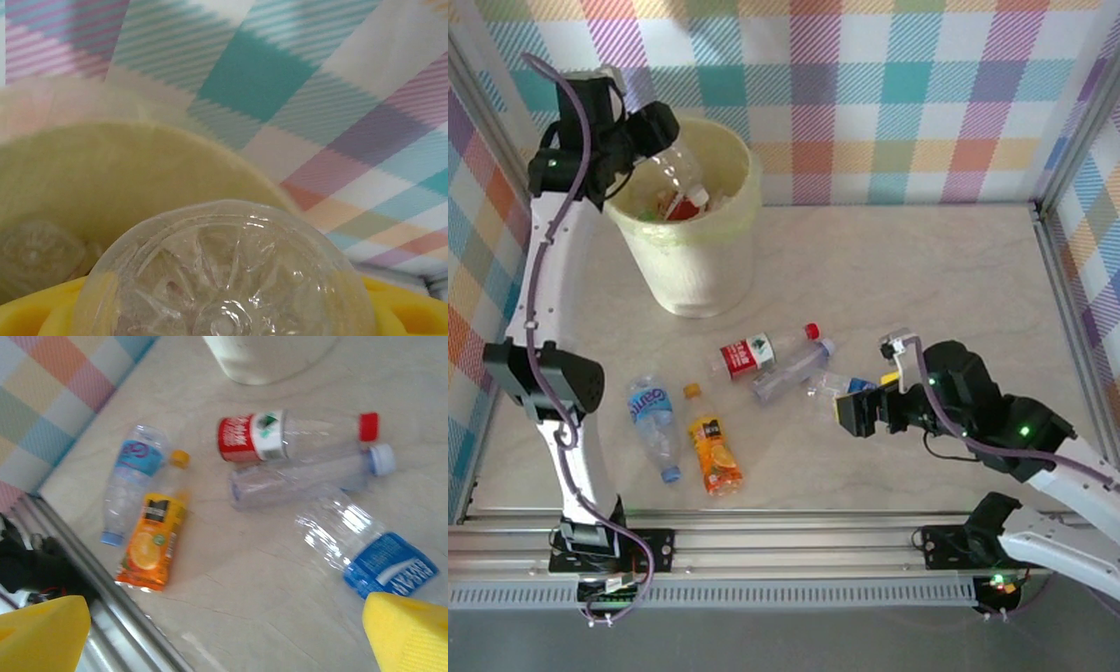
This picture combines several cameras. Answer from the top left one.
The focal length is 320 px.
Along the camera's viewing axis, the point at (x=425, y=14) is 0.26 m out.
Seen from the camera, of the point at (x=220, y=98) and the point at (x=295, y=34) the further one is the point at (x=220, y=98).
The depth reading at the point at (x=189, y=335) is 0.08 m.
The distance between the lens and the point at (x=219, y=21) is 0.27 m.
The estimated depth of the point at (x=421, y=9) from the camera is 0.26 m.
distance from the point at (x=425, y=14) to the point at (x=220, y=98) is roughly 0.19 m
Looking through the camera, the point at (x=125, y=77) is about 0.31 m away.
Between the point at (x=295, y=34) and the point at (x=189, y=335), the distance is 0.26 m.
